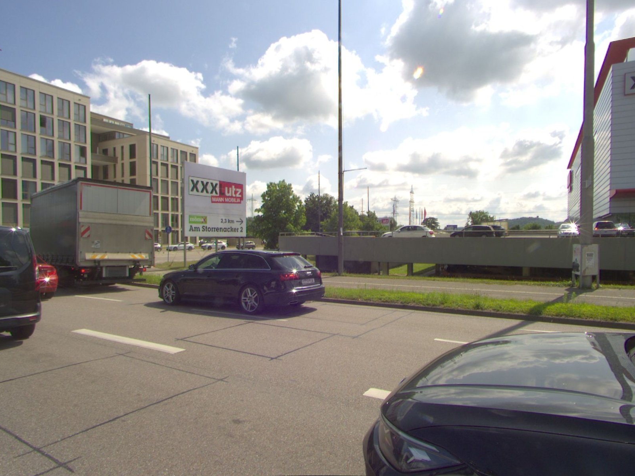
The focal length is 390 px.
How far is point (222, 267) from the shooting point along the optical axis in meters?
9.70

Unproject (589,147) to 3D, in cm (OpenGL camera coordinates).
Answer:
(793, 255, -1137)

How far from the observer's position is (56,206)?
48.9ft

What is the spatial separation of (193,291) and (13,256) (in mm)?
3927

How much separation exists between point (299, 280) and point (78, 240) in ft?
28.4

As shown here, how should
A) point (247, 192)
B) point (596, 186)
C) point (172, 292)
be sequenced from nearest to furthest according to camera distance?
point (172, 292) → point (596, 186) → point (247, 192)

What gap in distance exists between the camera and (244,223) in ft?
87.4

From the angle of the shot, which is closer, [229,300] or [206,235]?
[229,300]

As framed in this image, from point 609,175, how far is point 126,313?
69708 millimetres

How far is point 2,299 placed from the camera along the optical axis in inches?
229

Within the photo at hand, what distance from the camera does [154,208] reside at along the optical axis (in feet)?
49.1

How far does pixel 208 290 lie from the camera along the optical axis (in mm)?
9610

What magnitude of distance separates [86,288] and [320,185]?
42975 mm

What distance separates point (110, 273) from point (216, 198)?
11238 mm

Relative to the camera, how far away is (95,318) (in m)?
8.35

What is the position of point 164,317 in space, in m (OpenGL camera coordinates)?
(-3.34, -1.66, -8.49)

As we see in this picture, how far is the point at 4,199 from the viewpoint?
59.5m

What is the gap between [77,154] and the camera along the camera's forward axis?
68944 millimetres

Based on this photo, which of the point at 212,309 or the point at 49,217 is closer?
the point at 212,309

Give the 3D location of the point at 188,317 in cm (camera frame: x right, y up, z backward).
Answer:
(-282, -167, -851)

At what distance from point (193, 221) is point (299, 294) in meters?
16.4

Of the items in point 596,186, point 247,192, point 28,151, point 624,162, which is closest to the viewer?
point 596,186

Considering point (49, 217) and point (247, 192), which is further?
point (247, 192)
